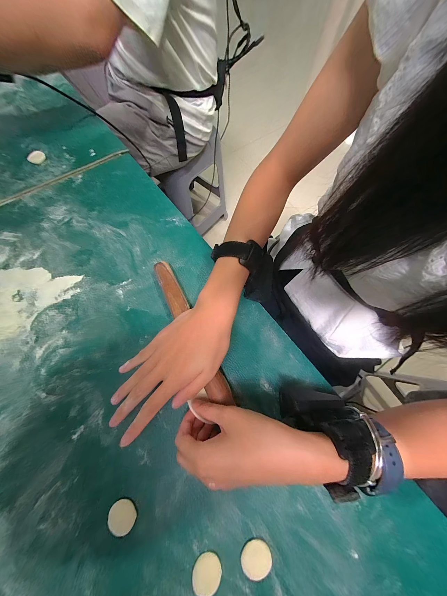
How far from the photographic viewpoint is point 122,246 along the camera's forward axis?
327mm

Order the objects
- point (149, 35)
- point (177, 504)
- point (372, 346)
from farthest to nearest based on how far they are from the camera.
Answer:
point (149, 35) → point (372, 346) → point (177, 504)

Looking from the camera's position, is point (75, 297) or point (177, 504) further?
point (75, 297)

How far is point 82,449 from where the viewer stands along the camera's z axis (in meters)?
0.232

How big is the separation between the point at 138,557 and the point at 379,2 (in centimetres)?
48.3

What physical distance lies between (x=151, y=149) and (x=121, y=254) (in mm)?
501

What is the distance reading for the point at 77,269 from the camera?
30.8cm

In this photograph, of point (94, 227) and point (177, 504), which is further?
point (94, 227)

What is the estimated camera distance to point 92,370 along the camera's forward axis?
0.859 ft

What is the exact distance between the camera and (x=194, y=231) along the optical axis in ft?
1.126

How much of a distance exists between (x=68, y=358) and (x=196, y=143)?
29.81 inches

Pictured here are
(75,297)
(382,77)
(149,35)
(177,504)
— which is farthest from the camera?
(149,35)

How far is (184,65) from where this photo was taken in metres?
0.516

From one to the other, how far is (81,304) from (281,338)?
0.292 metres

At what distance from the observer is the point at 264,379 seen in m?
0.269

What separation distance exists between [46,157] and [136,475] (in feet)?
1.804

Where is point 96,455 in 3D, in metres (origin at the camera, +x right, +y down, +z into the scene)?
(-0.147, 0.182, 0.231)

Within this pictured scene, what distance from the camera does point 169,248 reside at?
1.078 feet

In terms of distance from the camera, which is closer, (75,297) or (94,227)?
(75,297)

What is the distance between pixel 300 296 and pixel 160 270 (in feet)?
0.822

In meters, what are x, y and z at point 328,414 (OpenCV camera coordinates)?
(0.111, 0.123, 0.212)

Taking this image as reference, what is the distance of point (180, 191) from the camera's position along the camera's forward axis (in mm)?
857

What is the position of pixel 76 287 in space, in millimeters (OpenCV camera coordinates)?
(-218, -16, 298)
